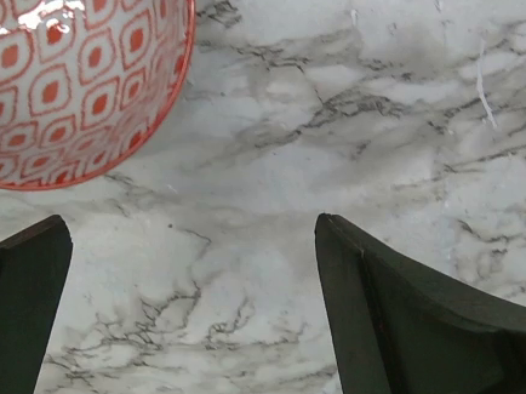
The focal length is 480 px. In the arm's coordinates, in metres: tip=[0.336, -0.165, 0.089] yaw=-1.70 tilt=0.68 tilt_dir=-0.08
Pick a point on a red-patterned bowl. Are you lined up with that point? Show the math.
Red-patterned bowl: pixel (15, 3)
Spot straight below the gripper: (206, 175)
Gap right in the picture ≈ -0.079 m
Gap up in the picture ≈ 0.077 m
Picture right, in the arm's axes = (cos(yaw), sin(yaw)) = (cos(-1.70), sin(-1.70)) = (-0.129, -0.992)
Picture up, in the arm's axes = (-sin(yaw), cos(yaw)) = (0.992, -0.129)
Move = gap right · picture right + gap up · picture up = -0.079 · (-0.129, -0.992) + 0.077 · (0.992, -0.129) = (0.087, 0.068) m
Goal = tip + move = (0.336, -0.165) + (0.087, 0.068) = (0.423, -0.097) m
Distance to move = √(0.087² + 0.068²) = 0.110 m
Lined up (within 0.02 m)? 0.110 ≥ 0.02, so no
